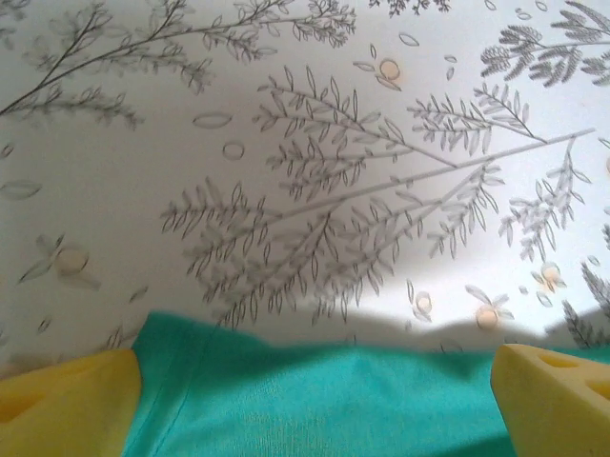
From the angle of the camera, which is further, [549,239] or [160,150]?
[549,239]

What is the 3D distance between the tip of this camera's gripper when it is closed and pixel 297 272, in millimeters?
33

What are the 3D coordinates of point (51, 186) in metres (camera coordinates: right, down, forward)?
(-0.072, -0.012, 0.103)

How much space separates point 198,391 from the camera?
0.104 meters

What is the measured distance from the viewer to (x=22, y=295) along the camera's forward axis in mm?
100

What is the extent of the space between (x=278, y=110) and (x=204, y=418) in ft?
0.313

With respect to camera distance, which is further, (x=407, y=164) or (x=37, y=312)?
(x=407, y=164)

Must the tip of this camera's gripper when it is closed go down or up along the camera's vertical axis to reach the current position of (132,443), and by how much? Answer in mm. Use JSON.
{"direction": "down", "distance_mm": 24}

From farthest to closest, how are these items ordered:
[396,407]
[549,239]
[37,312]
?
1. [549,239]
2. [396,407]
3. [37,312]

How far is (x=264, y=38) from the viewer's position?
0.396 feet

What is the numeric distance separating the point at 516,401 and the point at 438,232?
0.061 metres

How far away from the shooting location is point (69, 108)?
10.6 cm

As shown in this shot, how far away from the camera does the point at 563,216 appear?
14.6 centimetres

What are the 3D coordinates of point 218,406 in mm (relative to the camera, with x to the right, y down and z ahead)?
(-26, 50, 105)

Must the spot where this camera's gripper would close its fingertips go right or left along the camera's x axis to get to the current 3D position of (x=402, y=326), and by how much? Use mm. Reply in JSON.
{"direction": "right", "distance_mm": 30}

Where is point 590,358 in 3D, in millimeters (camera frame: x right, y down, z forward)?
(108, 50, 141)

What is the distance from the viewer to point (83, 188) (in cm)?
10.5

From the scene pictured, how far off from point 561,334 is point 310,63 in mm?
138

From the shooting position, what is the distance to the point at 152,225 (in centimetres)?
10.9

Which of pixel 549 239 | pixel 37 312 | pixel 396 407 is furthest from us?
pixel 549 239

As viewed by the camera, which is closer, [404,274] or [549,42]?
[404,274]

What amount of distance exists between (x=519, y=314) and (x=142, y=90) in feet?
0.495

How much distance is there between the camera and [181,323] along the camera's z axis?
108 millimetres

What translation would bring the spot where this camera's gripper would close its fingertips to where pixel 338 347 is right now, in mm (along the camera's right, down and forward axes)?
(8, 4, 26)

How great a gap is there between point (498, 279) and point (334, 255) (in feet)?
0.210

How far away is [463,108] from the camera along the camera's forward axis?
5.40 inches

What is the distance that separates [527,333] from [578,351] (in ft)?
0.080
